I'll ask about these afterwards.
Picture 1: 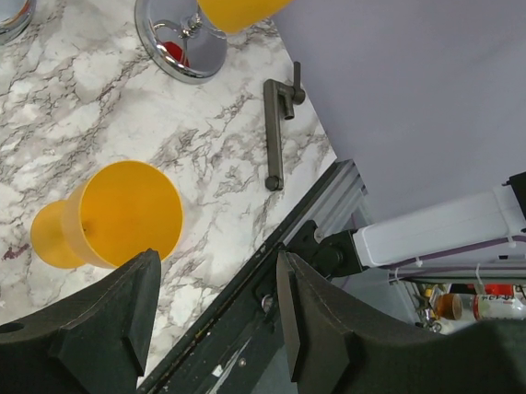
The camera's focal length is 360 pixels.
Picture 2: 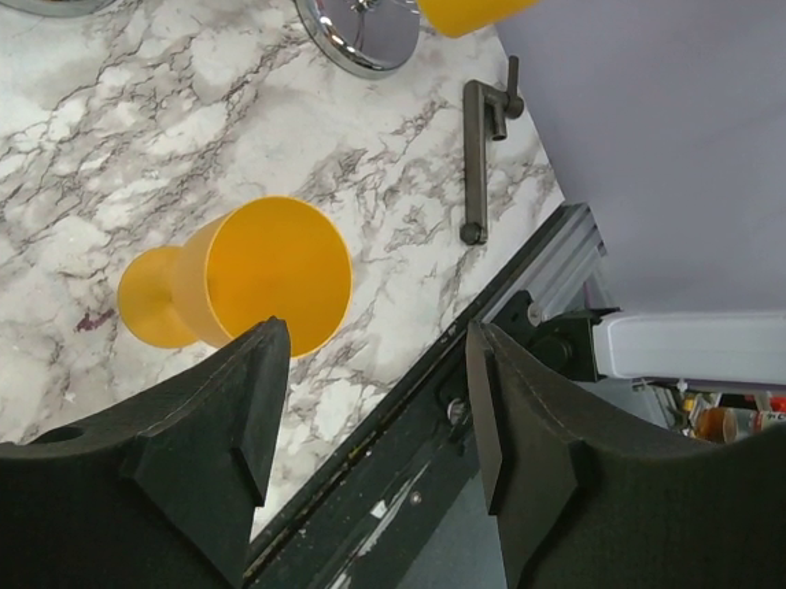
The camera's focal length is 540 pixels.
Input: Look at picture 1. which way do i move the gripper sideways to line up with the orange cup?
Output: Left.
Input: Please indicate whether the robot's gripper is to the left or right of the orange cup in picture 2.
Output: Right.
